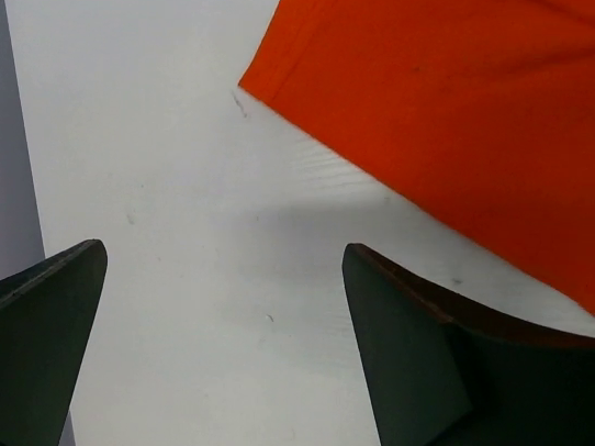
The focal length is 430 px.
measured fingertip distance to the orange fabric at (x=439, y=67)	113 millimeters.
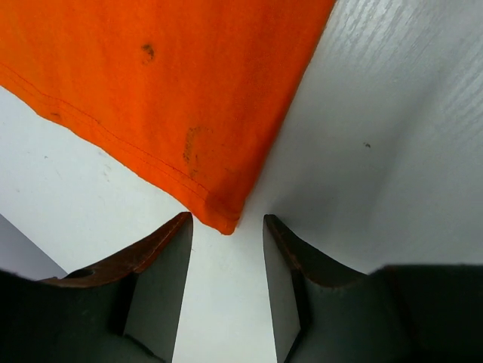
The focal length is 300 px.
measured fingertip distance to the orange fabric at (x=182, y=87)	67 millimeters.
